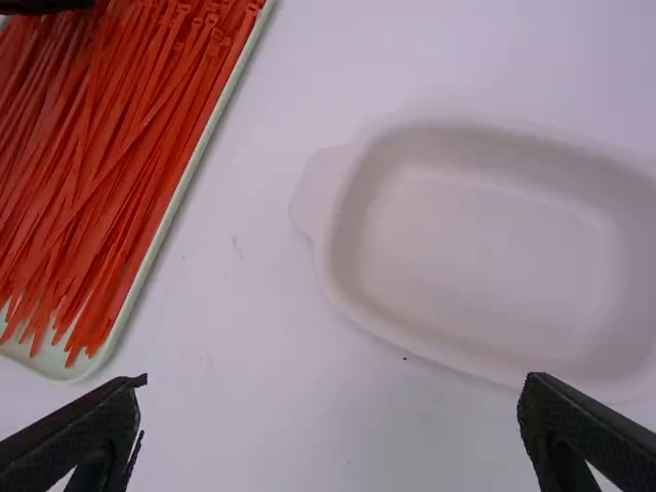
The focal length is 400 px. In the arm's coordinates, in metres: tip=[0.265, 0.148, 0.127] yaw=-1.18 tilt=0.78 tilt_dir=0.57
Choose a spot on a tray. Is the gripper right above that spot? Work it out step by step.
Tray: pixel (147, 261)
Going straight down, the gripper lands at: (378, 385)
Error right in the image ≈ -0.162 m
Error up in the image ≈ 0.085 m
Image right, in the arm's axes = (cos(yaw), sin(yaw)) = (cos(-1.18), sin(-1.18)) = (0.381, -0.925)
Image up, in the arm's axes = (-sin(yaw), cos(yaw)) = (0.925, 0.381)
Move = error right × image right + error up × image up = -0.162 × (0.381, -0.925) + 0.085 × (0.925, 0.381) = (0.017, 0.182) m
Goal = tip + move = (0.265, 0.148) + (0.017, 0.182) = (0.282, 0.330) m
Length of the move = √(0.017² + 0.182²) = 0.183 m
Lined up (within 0.02 m)? 0.183 ≥ 0.02, so no
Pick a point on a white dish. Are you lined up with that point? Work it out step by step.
White dish: pixel (483, 257)
Going straight down, the gripper lands at: (378, 385)
Error right in the image ≈ 0.070 m
Error up in the image ≈ 0.077 m
Image right, in the arm's axes = (cos(yaw), sin(yaw)) = (cos(-1.18), sin(-1.18)) = (0.381, -0.925)
Image up, in the arm's axes = (-sin(yaw), cos(yaw)) = (0.925, 0.381)
Move = error right × image right + error up × image up = 0.070 × (0.381, -0.925) + 0.077 × (0.925, 0.381) = (0.098, -0.035) m
Goal = tip + move = (0.265, 0.148) + (0.098, -0.035) = (0.363, 0.113) m
Length of the move = √(0.098² + (-0.035)²) = 0.104 m
Lined up (within 0.02 m)? 0.104 ≥ 0.02, so no
